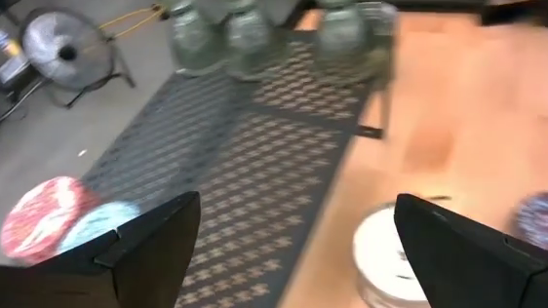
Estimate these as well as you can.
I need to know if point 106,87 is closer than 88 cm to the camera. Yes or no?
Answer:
no
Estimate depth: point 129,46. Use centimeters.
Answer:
approx. 241.9 cm
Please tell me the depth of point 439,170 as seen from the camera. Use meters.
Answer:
approx. 0.351 m
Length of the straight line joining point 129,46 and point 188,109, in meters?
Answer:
approx. 2.488 m
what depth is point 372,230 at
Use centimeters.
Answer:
approx. 24.3 cm
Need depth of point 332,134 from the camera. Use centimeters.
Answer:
approx. 24.6 cm
